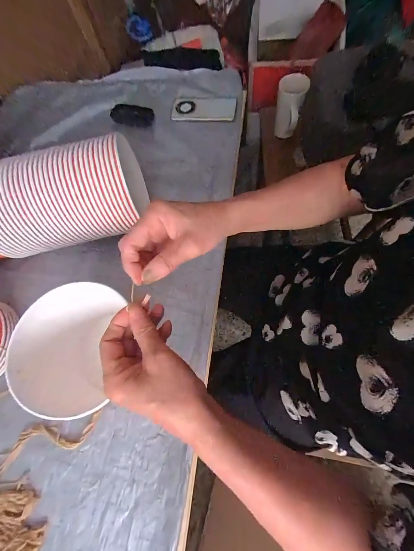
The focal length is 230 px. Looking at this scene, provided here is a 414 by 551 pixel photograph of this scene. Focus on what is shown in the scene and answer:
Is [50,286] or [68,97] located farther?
[68,97]

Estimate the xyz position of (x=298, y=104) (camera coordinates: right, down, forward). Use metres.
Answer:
(0.261, -0.491, 0.670)

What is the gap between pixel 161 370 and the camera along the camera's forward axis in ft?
0.69

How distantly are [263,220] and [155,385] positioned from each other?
230 millimetres

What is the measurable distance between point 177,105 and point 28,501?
0.81m

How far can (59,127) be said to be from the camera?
1.895 feet

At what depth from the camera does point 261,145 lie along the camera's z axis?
81.3 centimetres

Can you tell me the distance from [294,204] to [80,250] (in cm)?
41.3

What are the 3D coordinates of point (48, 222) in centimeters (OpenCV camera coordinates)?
(-28.7, -9.6, 42.4)

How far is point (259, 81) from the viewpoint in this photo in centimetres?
98.0

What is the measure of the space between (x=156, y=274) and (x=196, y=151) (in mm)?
421

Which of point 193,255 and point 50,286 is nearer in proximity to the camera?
point 193,255

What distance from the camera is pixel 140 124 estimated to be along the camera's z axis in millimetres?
564

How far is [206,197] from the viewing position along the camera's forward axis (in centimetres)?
57.5

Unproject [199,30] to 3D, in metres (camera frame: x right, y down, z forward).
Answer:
(-0.027, -0.864, 0.823)

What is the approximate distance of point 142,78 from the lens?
638 mm

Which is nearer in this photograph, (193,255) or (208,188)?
(193,255)

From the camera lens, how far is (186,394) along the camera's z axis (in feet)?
0.68

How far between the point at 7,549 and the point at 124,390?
1.192 feet

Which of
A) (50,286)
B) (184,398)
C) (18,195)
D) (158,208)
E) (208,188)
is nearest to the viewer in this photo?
(184,398)

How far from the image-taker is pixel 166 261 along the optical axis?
0.798 feet

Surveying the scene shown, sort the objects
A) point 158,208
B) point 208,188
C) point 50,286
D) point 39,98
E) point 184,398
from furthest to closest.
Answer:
point 39,98 → point 208,188 → point 50,286 → point 158,208 → point 184,398

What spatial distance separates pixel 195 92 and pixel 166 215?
1.739 feet
